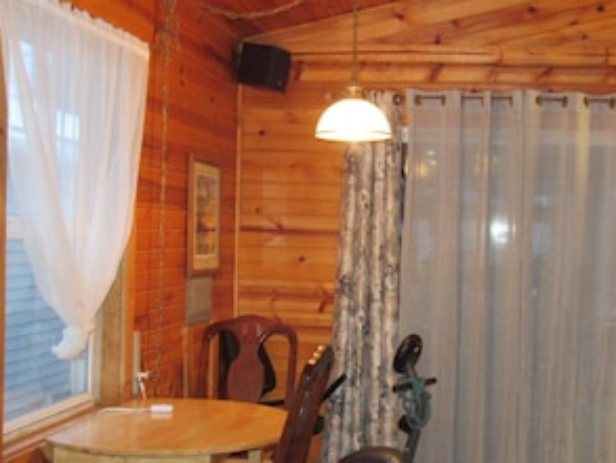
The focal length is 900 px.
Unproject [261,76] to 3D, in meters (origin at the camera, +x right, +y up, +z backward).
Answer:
(-0.23, 0.82, -4.90)

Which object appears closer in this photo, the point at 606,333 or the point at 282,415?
the point at 282,415

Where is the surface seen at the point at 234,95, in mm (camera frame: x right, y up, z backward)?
(-388, 738, -5055)

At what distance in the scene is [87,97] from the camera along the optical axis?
318 centimetres

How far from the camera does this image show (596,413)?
4679 millimetres

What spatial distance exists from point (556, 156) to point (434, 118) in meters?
0.69

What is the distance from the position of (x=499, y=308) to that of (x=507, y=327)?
114mm

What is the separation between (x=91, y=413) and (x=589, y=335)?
262cm

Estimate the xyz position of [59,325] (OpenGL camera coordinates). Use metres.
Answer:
(-0.87, -0.34, -3.36)

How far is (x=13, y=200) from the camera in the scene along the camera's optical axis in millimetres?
2936

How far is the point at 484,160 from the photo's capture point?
4788mm

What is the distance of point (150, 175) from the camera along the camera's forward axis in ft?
12.8

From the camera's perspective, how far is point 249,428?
3161 millimetres

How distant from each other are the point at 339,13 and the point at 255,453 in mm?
2547

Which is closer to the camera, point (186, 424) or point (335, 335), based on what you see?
point (186, 424)

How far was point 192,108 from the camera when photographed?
4390 mm

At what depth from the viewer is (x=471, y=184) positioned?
4.83m

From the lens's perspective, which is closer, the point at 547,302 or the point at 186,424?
the point at 186,424

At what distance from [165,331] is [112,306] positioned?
0.49 m

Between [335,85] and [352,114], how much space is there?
1.38 metres

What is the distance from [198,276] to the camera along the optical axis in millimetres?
4532
